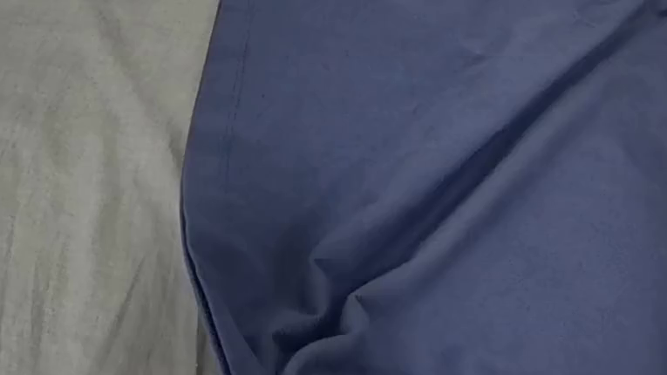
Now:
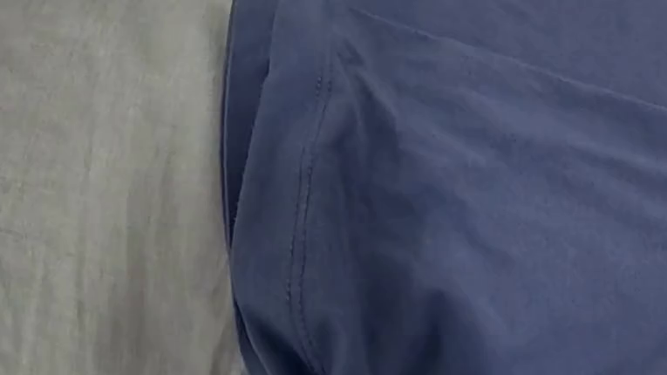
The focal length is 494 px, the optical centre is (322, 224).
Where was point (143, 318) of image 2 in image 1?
[41, 356]
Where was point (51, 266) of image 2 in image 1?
out of view
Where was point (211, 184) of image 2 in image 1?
[94, 261]
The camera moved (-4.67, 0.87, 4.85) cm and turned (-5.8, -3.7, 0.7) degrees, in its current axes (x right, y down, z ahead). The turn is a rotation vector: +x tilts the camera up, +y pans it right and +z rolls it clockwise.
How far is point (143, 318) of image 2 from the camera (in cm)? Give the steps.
In image 1: (41, 356)
Lens distortion: too large to triangulate
Depth by eye ≈ 12.6 cm
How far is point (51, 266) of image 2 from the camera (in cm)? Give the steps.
In image 1: out of view, so can't triangulate
Depth by eye ≈ 12.9 cm
